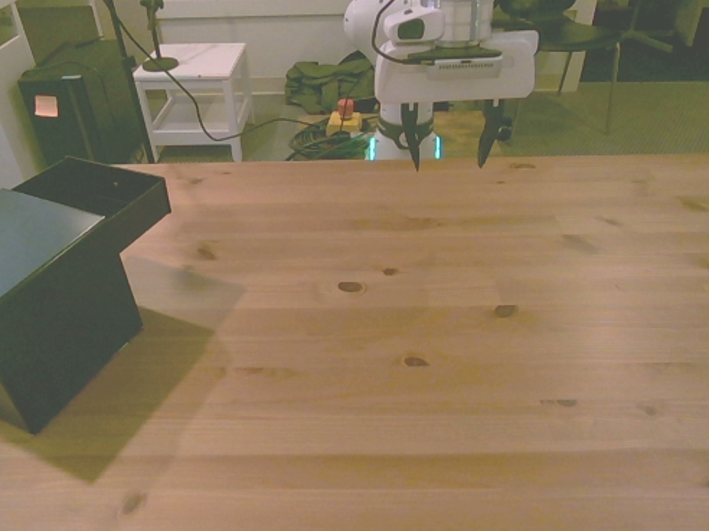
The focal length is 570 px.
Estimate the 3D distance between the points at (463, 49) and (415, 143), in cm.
13.4
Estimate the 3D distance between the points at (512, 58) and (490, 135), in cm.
10.3
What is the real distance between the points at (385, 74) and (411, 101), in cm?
5.0
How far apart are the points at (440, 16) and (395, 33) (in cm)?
5.3
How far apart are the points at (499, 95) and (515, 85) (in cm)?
2.2
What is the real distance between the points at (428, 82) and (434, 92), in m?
0.015
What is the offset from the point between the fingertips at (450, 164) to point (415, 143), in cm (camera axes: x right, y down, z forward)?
-5.1, -2.7, -2.6
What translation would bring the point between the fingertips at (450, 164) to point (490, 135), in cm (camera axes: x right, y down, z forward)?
4.6, -3.5, -3.1
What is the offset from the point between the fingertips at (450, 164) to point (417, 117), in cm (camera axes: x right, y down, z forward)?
-5.2, -5.8, -4.2
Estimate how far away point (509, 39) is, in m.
0.676
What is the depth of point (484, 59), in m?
0.688
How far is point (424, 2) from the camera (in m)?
0.660
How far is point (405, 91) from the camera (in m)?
0.704
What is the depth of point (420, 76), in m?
0.696
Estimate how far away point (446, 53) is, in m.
0.674
